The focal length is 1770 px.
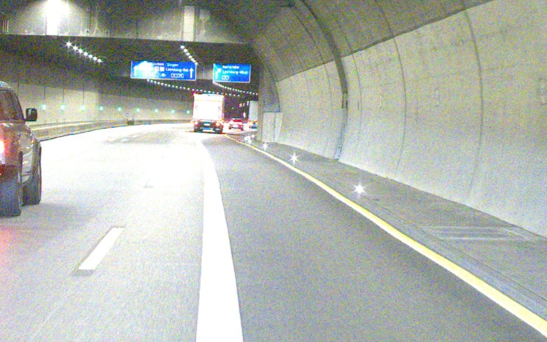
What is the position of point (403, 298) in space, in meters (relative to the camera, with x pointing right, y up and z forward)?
(1.02, -0.99, 13.88)

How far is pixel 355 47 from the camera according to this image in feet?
165

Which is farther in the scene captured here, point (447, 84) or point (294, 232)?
point (447, 84)

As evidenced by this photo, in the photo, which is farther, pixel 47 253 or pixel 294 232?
pixel 294 232

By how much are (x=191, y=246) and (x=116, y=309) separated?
19.1 feet

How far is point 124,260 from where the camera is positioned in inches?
673

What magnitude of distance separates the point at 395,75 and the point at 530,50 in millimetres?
17974

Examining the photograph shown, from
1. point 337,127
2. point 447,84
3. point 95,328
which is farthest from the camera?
point 337,127

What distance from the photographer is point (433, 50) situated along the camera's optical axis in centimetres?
3394

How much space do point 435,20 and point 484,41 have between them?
15.5ft

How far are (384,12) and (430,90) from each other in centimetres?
456

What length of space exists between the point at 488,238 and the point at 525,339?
786 cm

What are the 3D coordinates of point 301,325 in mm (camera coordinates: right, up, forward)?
(191, -1056, 12221)

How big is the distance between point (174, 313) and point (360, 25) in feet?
112

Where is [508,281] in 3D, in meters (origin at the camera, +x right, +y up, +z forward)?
(2.02, -0.94, 15.26)

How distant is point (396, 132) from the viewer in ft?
136

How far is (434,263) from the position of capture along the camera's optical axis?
668 inches

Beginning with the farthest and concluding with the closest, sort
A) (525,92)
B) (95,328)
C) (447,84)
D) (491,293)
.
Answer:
(447,84) > (525,92) > (491,293) > (95,328)

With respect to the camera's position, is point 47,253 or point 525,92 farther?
point 525,92

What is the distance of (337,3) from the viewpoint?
48429mm

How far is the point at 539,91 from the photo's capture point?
2347cm

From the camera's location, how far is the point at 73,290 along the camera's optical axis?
14.2 metres

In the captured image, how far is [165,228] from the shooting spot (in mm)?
21465
